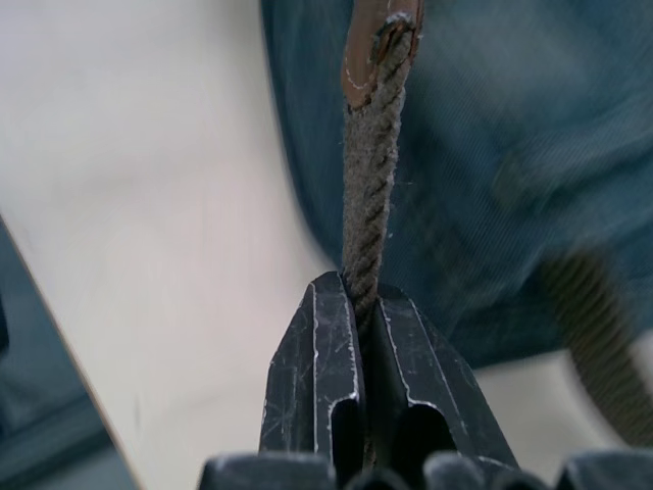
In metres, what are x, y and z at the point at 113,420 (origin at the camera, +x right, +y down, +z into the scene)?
(-0.078, 0.063, 0.144)

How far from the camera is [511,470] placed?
53mm

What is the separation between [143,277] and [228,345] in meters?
0.040

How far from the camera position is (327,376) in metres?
0.060

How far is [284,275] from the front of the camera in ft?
0.495

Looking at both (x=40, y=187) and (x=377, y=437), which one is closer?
(x=377, y=437)

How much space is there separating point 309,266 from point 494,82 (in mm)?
86

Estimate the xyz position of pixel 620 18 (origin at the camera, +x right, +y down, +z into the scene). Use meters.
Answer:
(0.092, -0.072, 0.124)

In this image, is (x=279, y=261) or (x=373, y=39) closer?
(x=373, y=39)

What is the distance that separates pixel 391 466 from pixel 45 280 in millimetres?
141

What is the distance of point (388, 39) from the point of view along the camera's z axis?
0.215 feet

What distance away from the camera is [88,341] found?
0.145m

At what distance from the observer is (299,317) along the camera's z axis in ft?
0.242

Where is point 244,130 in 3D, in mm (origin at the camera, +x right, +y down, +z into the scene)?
(-32, -43, 149)

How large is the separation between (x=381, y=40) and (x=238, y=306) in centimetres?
11.0

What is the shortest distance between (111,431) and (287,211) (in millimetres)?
102

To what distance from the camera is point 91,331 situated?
0.145 meters

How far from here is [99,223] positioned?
5.75 inches

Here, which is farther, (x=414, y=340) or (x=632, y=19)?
(x=632, y=19)

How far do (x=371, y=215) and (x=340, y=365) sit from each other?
27 mm

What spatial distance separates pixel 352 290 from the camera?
77mm
